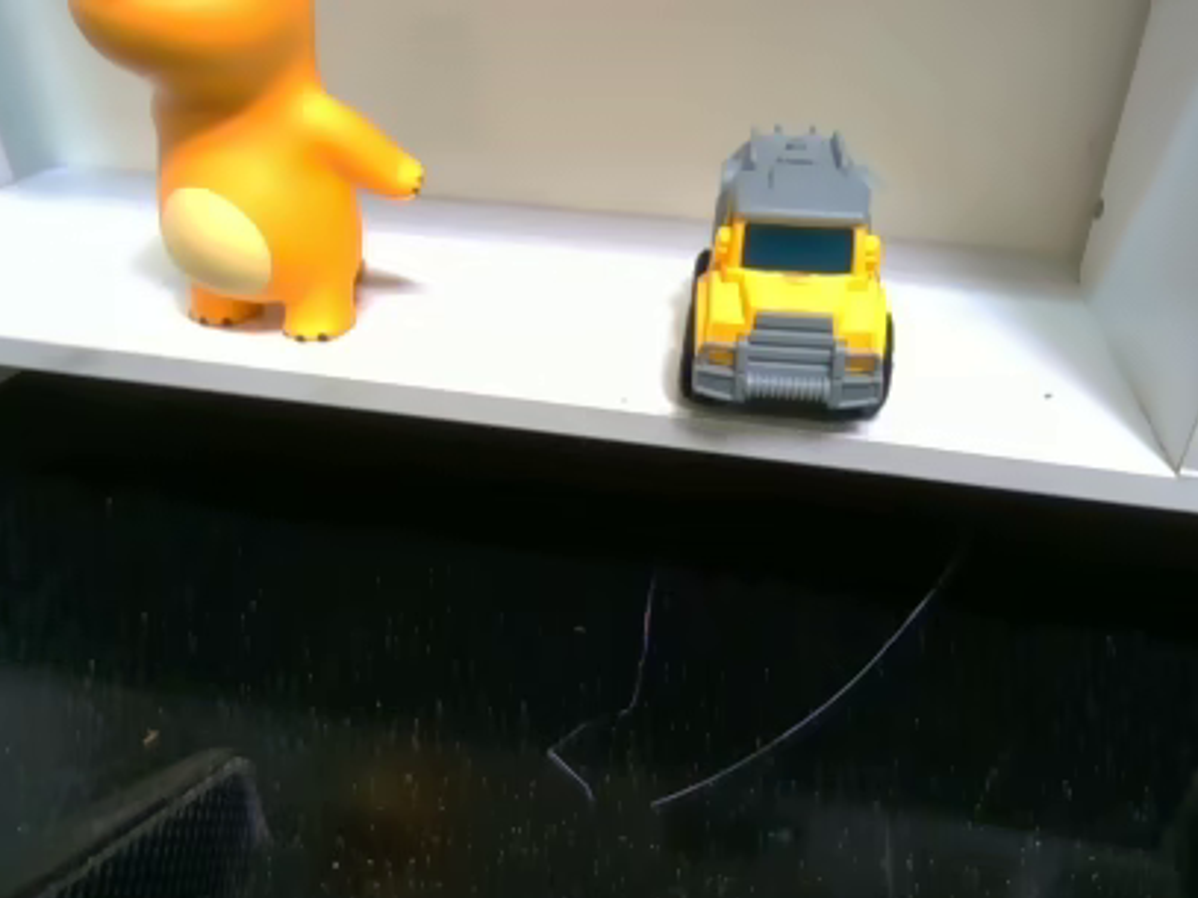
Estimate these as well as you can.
<question>how wide the yellow truck is, in metres? Number only.</question>
<answer>0.053</answer>
<question>How far from the camera would you say the yellow truck is, in metres? Number only.</question>
<answer>0.268</answer>
<question>Range to the orange toy located at (272, 151), in metres? Number only.</question>
<answer>0.300</answer>
